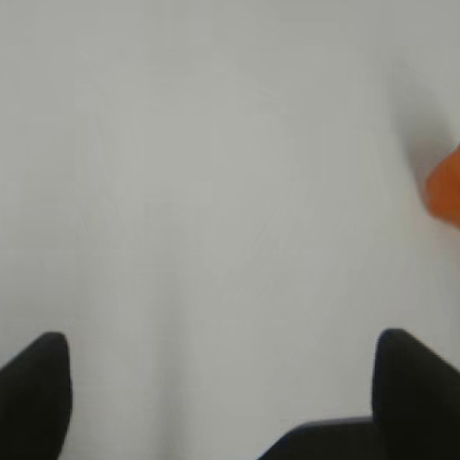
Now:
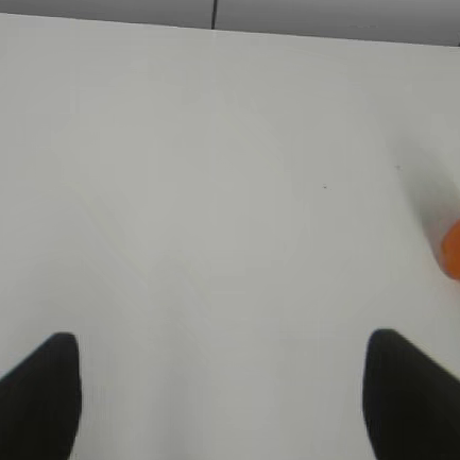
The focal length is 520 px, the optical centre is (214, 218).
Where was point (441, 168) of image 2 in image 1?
[431, 99]
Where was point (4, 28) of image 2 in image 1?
out of view
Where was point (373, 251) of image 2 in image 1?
[356, 189]
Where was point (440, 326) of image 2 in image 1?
[420, 267]
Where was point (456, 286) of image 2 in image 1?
[439, 225]
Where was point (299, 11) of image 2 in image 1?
out of view
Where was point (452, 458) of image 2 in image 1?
on the gripper
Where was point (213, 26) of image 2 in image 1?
out of view
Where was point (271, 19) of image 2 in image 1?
out of view
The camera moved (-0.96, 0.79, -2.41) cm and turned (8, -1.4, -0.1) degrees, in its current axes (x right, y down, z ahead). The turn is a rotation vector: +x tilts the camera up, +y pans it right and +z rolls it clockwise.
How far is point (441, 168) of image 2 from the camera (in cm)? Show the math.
In image 1: (431, 99)
Lens distortion: small
With the camera's turn undone = (431, 99) rotated by (-8, 1.4, 0.1) degrees = (441, 173)
Parallax in y = 173 − 168 = 5 px, too small to triangulate
Depth ≈ 51.8 cm
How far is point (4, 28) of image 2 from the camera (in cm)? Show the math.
In image 1: out of view, so can't triangulate
Depth ≈ 58.9 cm
